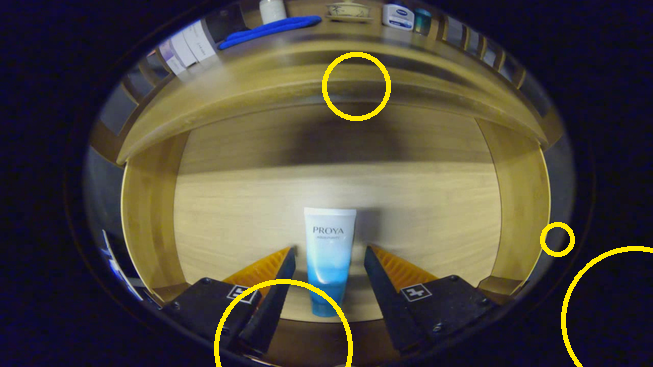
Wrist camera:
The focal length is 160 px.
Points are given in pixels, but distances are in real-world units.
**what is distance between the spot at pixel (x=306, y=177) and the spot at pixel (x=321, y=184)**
Best guess: 17 mm.

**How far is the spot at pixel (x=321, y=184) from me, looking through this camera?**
About 168 mm from the camera.

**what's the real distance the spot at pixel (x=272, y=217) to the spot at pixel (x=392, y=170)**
The distance is about 138 mm.

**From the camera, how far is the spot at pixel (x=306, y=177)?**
Roughly 169 mm from the viewpoint.

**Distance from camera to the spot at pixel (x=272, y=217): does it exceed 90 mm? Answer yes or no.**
Yes

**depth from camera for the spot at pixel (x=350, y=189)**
Somewhere near 163 mm.

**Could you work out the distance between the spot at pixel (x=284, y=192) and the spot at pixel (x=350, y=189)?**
I'd say 68 mm.

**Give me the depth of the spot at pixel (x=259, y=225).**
Roughly 165 mm.

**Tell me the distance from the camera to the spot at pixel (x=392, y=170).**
Roughly 162 mm from the viewpoint.

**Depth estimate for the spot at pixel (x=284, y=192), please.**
169 mm or so.

